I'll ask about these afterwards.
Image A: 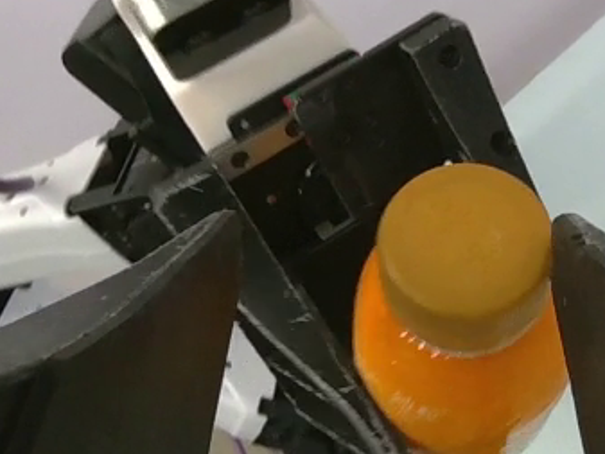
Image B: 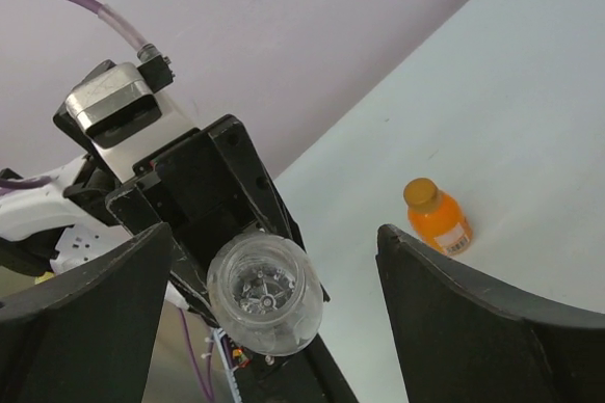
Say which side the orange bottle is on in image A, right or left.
Right

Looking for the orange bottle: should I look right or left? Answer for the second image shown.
Right

